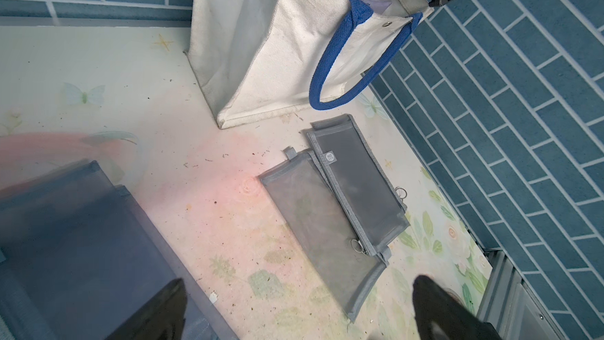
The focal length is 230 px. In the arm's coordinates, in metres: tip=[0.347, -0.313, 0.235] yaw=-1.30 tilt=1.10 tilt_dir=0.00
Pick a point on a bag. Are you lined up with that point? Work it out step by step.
Bag: at (271, 61)
Spot straight below the gripper: (208, 296)
Offset right in the image ≈ 0.006 m
Offset up in the image ≈ 0.236 m
Image right, in the arm's axes = (cos(yaw), sin(yaw)) = (cos(-1.30), sin(-1.30)) = (0.267, -0.964)
Image up, in the arm's axes = (-sin(yaw), cos(yaw)) = (0.964, 0.267)
Move = offset right · image right + offset up · image up = 0.006 · (0.267, -0.964) + 0.236 · (0.964, 0.267) = (0.229, 0.057) m
New position = tip + move = (0.347, -0.313) + (0.229, 0.057) = (0.576, -0.256) m
Length of the move = √(0.229² + 0.057²) = 0.236 m
Lined up (within 0.02 m)? 0.236 ≥ 0.02, so no
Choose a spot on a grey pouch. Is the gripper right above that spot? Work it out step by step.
Grey pouch: at (294, 182)
Spot straight below the gripper: (208, 296)
Offset right in the image ≈ 0.103 m
Offset up in the image ≈ 0.151 m
Image right, in the arm's axes = (cos(yaw), sin(yaw)) = (cos(-1.30), sin(-1.30)) = (0.267, -0.964)
Image up, in the arm's axes = (-sin(yaw), cos(yaw)) = (0.964, 0.267)
Move = offset right · image right + offset up · image up = 0.103 · (0.267, -0.964) + 0.151 · (0.964, 0.267) = (0.173, -0.059) m
New position = tip + move = (0.347, -0.313) + (0.173, -0.059) = (0.520, -0.372) m
Length of the move = √(0.173² + (-0.059)²) = 0.183 m
Lined up (within 0.02 m)? 0.183 ≥ 0.02, so no
